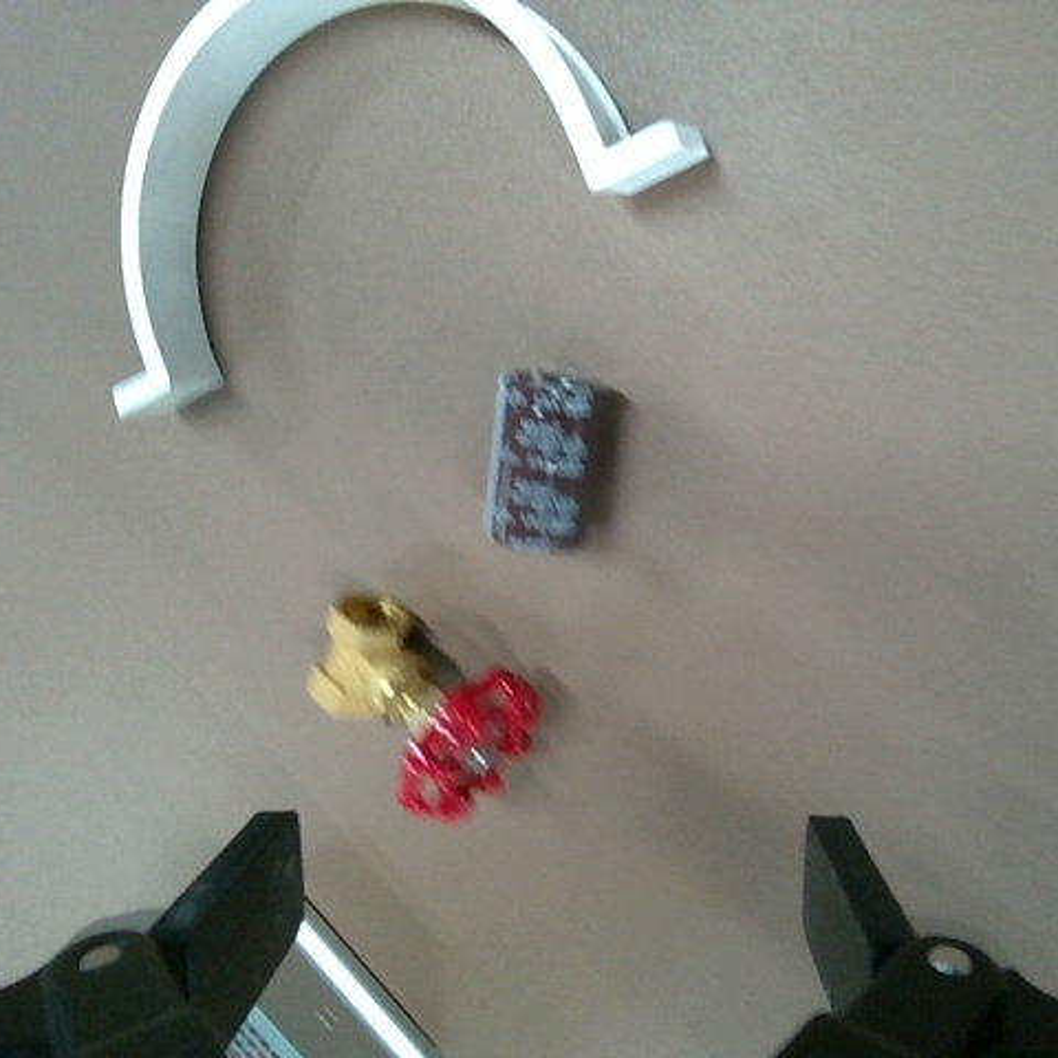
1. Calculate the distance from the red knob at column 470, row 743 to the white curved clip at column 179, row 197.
About 191 millimetres.
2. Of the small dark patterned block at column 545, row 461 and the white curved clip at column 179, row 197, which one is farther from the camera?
The white curved clip.
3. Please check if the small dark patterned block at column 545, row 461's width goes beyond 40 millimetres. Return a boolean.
False
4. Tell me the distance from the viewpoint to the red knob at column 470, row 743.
About 243 millimetres.
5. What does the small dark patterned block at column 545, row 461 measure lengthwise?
About 47 millimetres.
